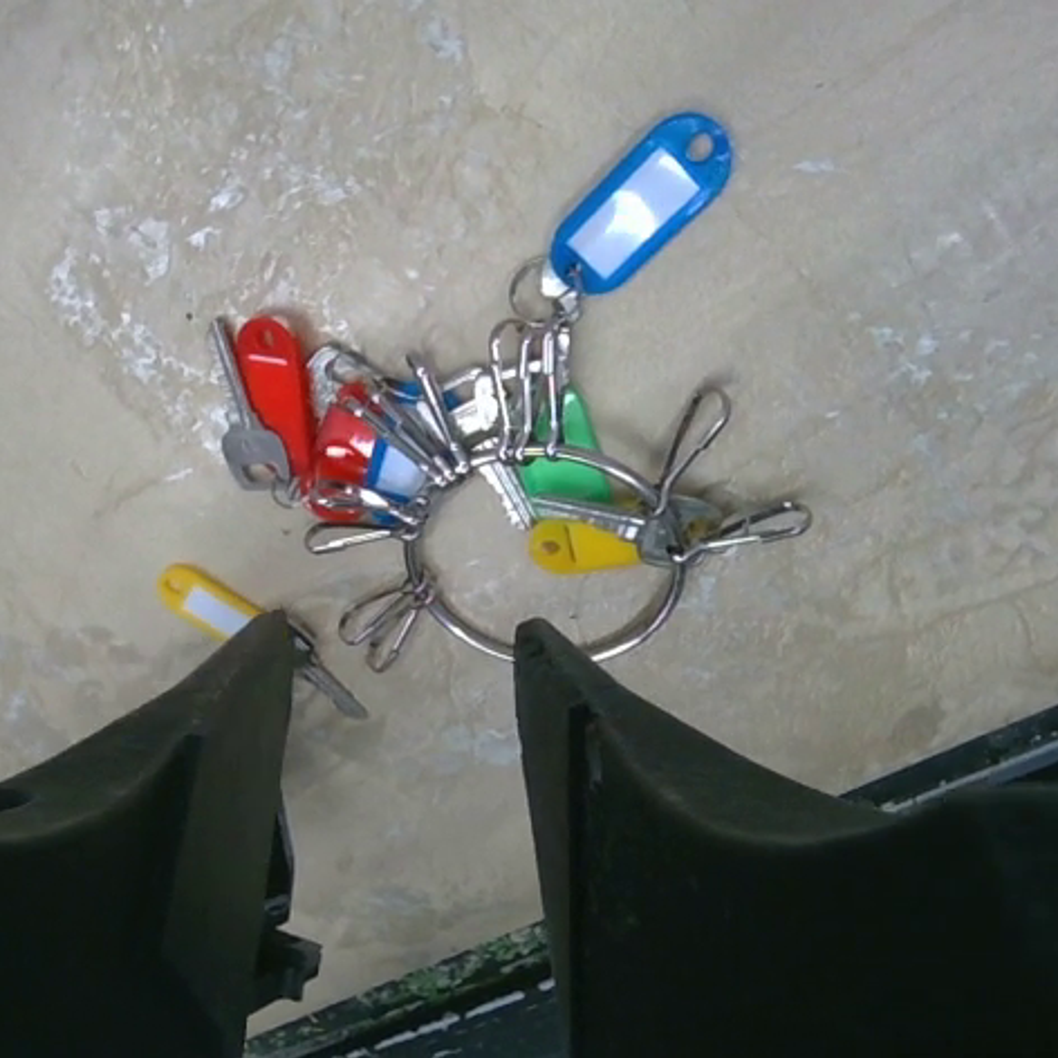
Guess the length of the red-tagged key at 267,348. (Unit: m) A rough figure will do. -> 0.05 m end to end.
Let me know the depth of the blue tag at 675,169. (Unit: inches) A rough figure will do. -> That's 8 in.
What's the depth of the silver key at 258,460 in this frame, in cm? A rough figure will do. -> Close to 27 cm.
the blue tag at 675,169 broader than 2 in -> No
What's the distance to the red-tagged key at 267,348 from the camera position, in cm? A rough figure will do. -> Close to 25 cm.
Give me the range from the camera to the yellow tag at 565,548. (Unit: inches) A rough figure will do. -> Maybe 10 in.
